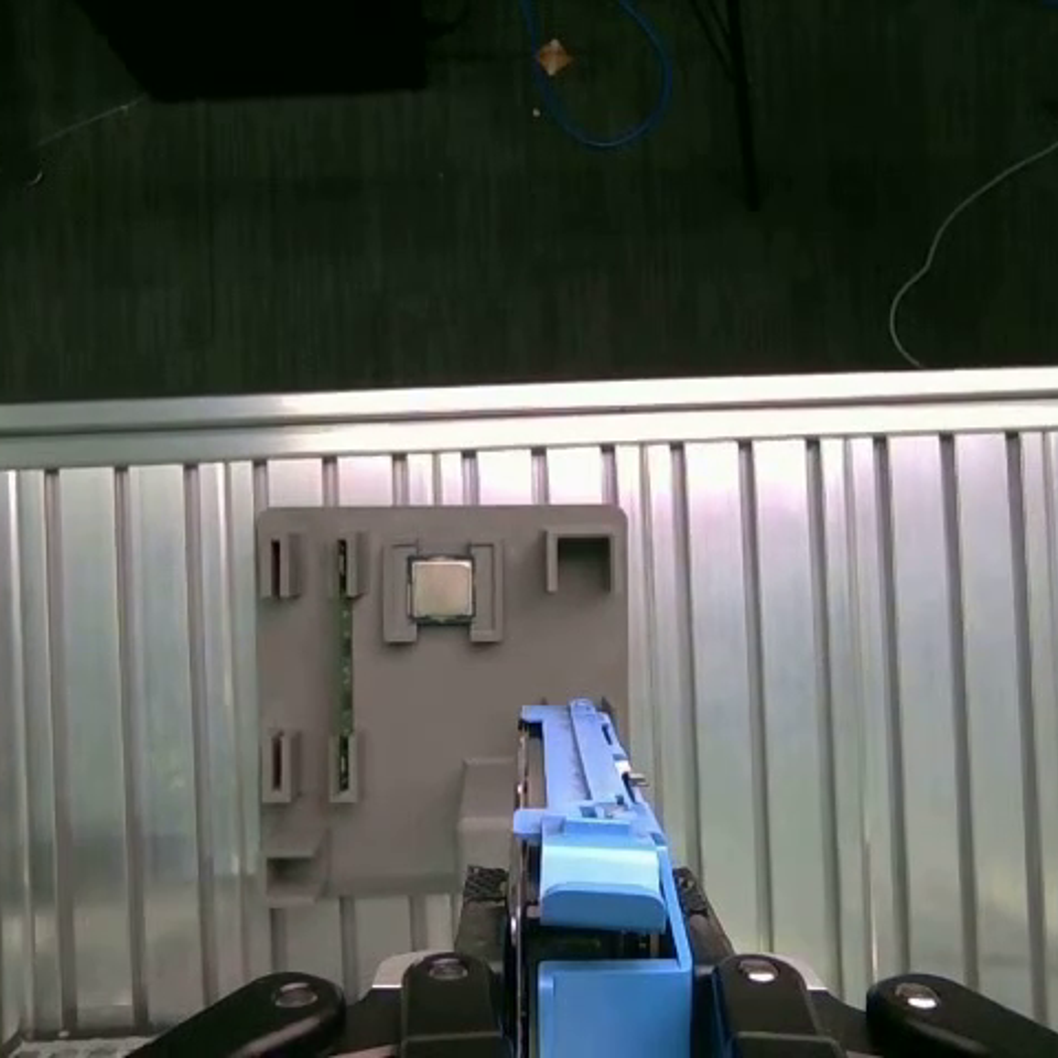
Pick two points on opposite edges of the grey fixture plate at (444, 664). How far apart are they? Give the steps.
True size ≈ 21.2 cm
Edges: (440, 507), (446, 886)
Size in the image = √((446 - 440)² + (886 - 507)²) = 379 px
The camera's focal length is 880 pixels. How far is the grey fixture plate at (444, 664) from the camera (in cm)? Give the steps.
Depth = focal length × true size / size in the image = 880 × 21.2 / 379 = 49.2 cm
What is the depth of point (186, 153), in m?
1.311
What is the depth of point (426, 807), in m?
0.484
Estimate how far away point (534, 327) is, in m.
1.321
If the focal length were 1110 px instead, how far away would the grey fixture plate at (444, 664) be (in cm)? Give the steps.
Depth = focal length × true size / size in the image = 1110 × 21.2 / 379 = 62.1 cm
